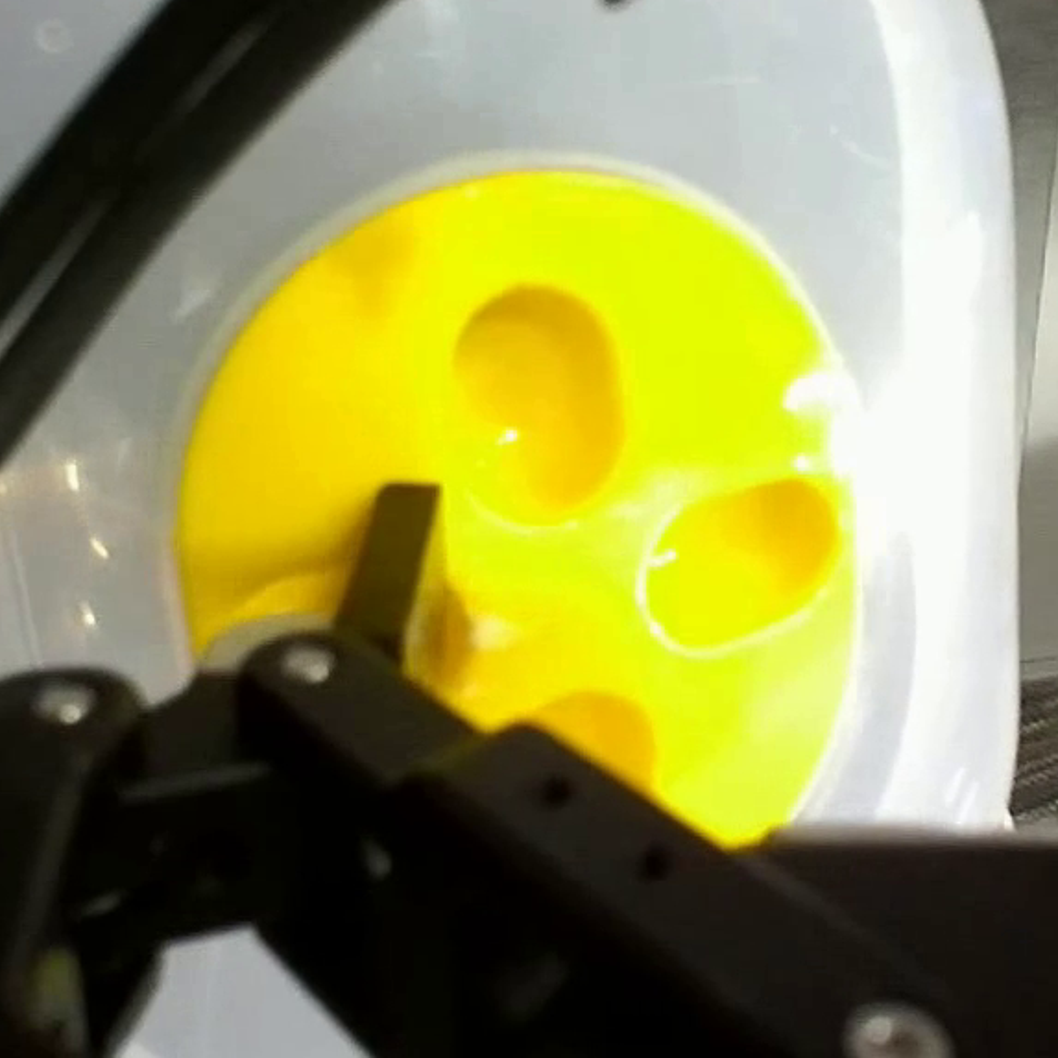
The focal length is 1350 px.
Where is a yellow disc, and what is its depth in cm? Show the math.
Location: (549, 349)
Opposite edges: (230, 345), (853, 574)
Size in pixels = sqrt((853 - 230)**2 + (574 - 345)**2) = 664 px
Physical size ~ 8.9 cm
Distance from the camera = focal length * physical size / size in pixels = 1350 * 8.9 / 664 = 18.1 cm
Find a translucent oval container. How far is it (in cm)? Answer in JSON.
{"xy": [778, 85], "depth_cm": 26.9}
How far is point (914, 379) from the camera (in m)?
0.285
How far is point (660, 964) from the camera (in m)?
0.076
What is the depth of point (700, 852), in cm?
8.6
